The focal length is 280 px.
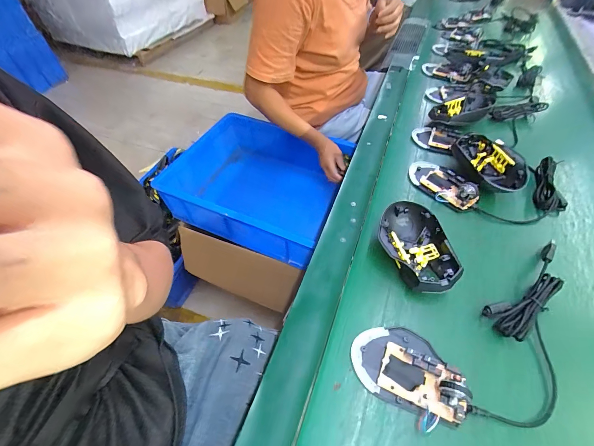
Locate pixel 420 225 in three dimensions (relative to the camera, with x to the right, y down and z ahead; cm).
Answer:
(16.4, 0.3, 36.9)

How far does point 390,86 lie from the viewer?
0.632 metres

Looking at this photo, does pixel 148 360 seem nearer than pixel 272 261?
Yes

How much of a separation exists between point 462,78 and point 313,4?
36.2 cm

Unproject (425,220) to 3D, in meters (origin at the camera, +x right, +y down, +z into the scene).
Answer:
(0.167, -0.003, 0.364)

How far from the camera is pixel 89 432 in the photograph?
0.849 feet

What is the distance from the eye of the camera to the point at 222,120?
92.7 centimetres

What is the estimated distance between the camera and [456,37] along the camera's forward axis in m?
0.752

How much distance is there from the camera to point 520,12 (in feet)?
2.593

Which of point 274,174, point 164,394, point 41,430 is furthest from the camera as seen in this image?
point 274,174

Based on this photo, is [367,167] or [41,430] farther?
[367,167]

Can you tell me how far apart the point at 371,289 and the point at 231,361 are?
21.6 cm

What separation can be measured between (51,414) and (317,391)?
237mm

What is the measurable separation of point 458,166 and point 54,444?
58.3 cm

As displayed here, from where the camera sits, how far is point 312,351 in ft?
0.989

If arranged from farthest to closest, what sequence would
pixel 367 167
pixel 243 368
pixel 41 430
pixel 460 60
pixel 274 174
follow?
1. pixel 274 174
2. pixel 460 60
3. pixel 367 167
4. pixel 243 368
5. pixel 41 430

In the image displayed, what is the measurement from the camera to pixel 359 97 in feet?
2.800

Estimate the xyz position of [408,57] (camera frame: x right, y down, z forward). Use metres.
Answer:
(0.299, -0.444, 0.746)

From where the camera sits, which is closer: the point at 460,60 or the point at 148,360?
the point at 148,360

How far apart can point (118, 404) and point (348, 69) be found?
0.871 meters

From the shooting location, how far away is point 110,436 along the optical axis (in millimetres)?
263

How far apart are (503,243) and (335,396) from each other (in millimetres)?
293

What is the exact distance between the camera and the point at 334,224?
0.399 m
